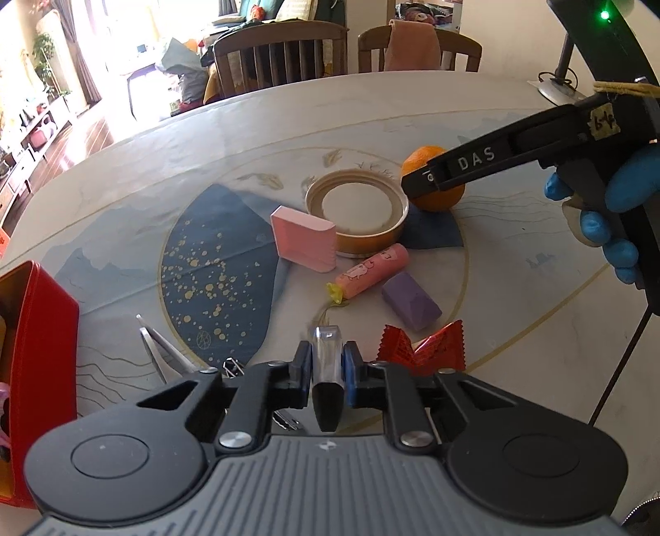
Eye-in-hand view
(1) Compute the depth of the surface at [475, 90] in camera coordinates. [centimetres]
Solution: 42.8 centimetres
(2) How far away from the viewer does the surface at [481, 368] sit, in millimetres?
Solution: 169 millimetres
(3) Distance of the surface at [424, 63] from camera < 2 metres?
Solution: yes
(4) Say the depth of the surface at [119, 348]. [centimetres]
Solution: 18.4 centimetres
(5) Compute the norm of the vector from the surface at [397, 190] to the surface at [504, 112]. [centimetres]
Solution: 33.3 centimetres
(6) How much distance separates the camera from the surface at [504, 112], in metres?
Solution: 0.380 metres
